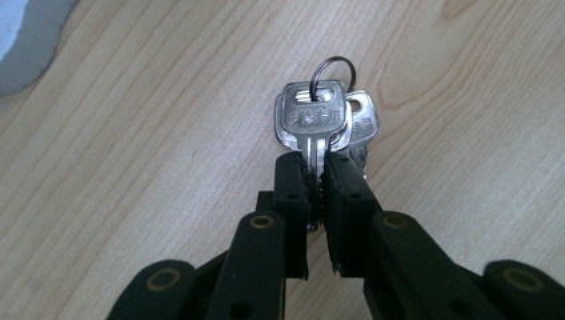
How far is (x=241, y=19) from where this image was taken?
11.5 cm

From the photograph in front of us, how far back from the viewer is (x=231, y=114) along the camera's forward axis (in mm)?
114

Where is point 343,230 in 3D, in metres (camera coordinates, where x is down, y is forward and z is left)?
(0.018, 0.075, -0.016)

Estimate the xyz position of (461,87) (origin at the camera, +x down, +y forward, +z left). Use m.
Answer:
(-0.028, 0.110, -0.069)

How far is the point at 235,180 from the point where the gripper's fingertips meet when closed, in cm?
2.9

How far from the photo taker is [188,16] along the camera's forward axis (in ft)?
0.380

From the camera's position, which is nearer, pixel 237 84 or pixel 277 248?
pixel 277 248

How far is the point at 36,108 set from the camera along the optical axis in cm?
11.8

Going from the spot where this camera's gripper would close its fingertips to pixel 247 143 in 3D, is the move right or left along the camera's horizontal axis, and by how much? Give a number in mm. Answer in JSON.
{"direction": "left", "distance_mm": 24}

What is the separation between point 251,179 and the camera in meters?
0.113

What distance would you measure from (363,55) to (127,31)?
0.096 m

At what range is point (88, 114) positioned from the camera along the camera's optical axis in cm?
11.7

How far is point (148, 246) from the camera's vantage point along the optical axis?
11.4cm

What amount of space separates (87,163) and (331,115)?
0.099 m

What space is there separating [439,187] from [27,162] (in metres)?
0.165

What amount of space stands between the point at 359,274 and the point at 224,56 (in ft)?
0.301

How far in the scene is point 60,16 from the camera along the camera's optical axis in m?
0.115

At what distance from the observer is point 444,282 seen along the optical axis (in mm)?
52

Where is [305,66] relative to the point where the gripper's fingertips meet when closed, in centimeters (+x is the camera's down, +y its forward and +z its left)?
(-4.3, 0.0, 0.1)

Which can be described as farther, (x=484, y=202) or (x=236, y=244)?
(x=484, y=202)

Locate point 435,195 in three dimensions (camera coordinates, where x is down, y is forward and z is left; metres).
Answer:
(0.014, 0.109, -0.059)

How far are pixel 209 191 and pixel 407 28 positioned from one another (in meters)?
0.100

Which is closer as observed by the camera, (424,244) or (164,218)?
(424,244)

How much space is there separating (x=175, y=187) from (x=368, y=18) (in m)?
0.101

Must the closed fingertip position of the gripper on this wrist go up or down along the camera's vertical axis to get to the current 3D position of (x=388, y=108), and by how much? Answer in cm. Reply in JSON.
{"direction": "up", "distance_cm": 2.6}
